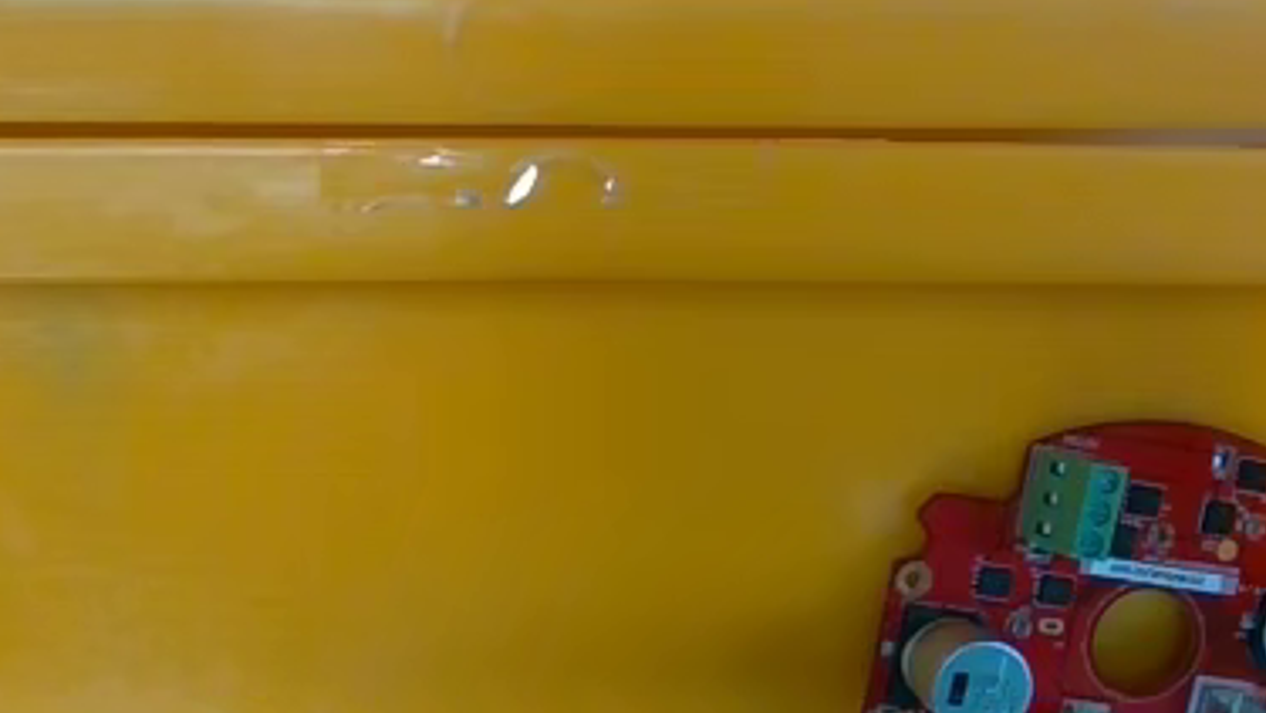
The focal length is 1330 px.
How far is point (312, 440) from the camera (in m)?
0.21
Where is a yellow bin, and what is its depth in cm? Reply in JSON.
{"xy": [359, 251], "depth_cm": 14.2}
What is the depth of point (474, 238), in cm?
14.2
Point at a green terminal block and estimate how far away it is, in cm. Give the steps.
Position in the image: (1078, 505)
Opposite edges: (1060, 557), (1082, 458)
Span in the image = sqrt((1082 - 1060)^2 + (557 - 458)^2) = 101 px
True span ≈ 1.7 cm
Distance = focal length * true span / span in the image = 1330 * 1.7 / 101 = 22.4 cm
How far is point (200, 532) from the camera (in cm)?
22.0
